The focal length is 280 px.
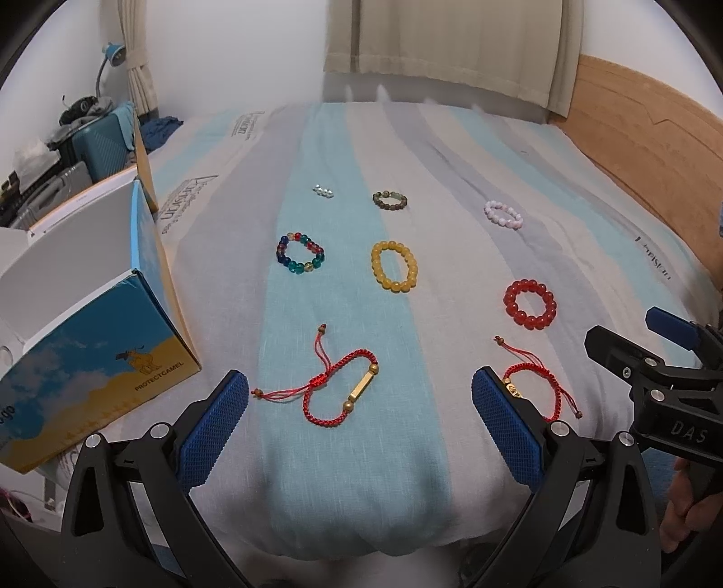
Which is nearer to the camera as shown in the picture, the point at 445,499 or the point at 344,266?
the point at 445,499

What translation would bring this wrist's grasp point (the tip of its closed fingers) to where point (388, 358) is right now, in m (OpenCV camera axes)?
(0.025, 0.017, 0.102)

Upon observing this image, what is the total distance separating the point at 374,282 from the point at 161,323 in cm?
20.6

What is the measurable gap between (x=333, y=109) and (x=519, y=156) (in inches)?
28.19

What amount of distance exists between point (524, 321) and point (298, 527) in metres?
0.281

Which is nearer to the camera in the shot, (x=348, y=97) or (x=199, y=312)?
(x=199, y=312)

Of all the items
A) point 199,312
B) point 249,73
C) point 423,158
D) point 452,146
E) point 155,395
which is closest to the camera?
point 155,395

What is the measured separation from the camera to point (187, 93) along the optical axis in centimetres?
82.5

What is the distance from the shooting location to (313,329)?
9.82 inches

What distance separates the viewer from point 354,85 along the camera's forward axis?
0.967 meters

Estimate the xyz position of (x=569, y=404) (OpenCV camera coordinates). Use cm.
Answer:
(20.0, 10.2, 19.5)

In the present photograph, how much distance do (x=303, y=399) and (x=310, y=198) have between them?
0.326 m

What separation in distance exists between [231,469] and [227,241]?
280 millimetres

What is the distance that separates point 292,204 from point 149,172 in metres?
0.306

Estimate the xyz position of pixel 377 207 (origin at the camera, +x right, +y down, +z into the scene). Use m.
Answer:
(0.027, -0.134, 0.402)

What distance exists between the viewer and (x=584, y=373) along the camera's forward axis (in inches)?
8.50

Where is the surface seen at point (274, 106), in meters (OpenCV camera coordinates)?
(-0.371, -0.834, 0.965)

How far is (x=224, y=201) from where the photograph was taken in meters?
0.425

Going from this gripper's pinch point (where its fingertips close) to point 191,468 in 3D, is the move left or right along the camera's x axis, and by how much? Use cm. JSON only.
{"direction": "left", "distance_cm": 4.7}

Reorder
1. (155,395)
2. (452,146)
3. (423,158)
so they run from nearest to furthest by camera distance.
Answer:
(155,395), (423,158), (452,146)

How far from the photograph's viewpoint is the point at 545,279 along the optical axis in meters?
0.308

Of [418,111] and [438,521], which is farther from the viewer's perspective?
[418,111]

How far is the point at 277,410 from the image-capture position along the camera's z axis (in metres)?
0.195

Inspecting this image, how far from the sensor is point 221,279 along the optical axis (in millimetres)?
286

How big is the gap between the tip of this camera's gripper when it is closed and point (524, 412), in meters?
0.079

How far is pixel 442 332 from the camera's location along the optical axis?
0.825 ft

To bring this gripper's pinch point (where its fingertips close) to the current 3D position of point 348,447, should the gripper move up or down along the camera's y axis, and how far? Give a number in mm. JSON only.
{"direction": "down", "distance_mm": 73}
